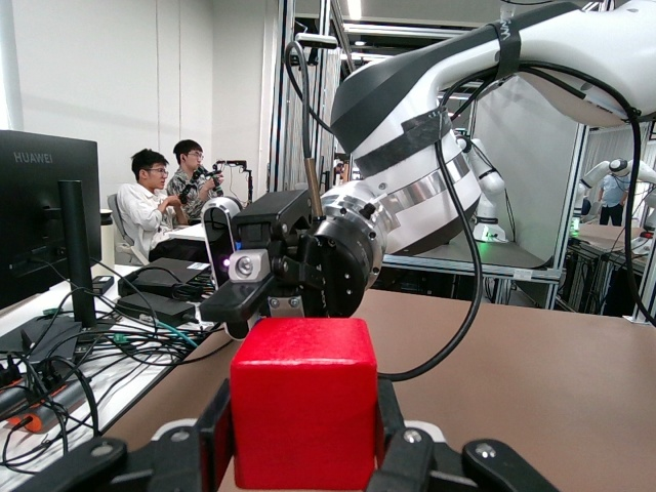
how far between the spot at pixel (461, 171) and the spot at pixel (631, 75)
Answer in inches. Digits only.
6.0
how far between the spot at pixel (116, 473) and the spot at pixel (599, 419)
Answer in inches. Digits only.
32.8
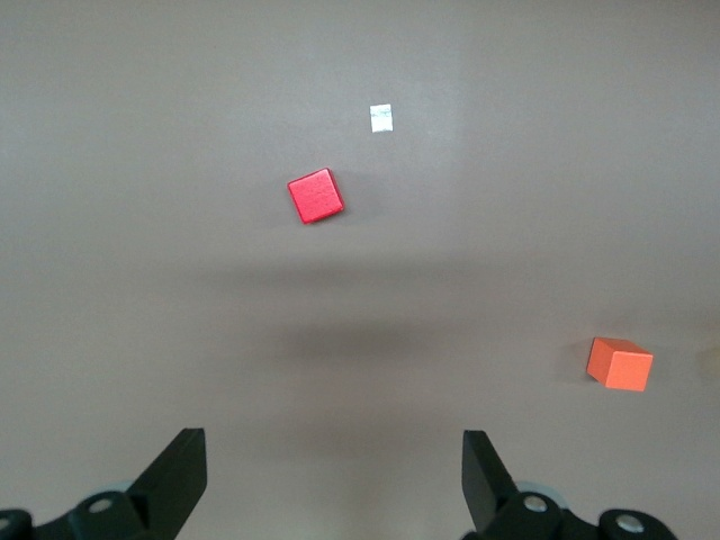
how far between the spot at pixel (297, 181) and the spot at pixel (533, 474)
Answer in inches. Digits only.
20.1
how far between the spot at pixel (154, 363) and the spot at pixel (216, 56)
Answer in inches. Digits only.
15.3
